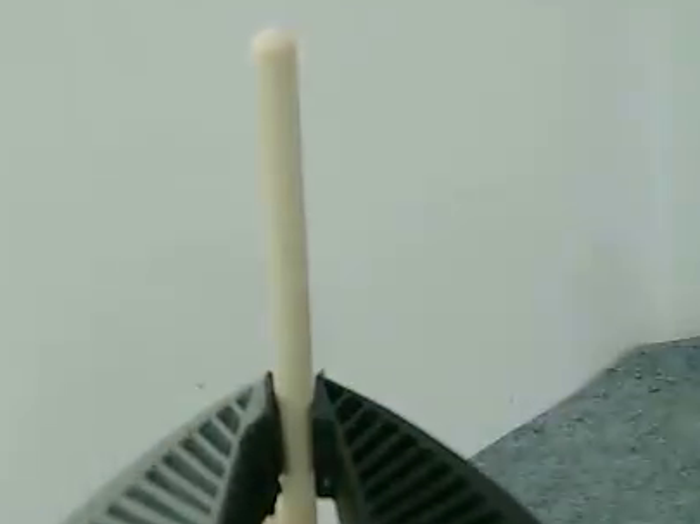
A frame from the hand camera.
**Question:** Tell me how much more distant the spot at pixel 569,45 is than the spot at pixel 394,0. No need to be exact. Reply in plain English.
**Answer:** The spot at pixel 569,45 is 10 cm farther back.

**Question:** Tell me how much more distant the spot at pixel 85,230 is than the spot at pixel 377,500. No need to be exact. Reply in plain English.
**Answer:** The spot at pixel 85,230 is 25 cm farther back.

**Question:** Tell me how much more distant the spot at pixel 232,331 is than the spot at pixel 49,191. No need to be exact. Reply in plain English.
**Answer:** The spot at pixel 232,331 is 7 cm farther back.

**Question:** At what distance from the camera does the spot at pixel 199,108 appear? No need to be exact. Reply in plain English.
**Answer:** About 36 cm.

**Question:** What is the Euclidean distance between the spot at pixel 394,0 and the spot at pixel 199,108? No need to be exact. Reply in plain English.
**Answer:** It comes to 12 cm.

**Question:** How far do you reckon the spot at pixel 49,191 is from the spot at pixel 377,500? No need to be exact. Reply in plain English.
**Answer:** ~28 cm

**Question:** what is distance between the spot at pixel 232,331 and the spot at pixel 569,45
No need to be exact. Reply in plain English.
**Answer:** roughly 29 cm

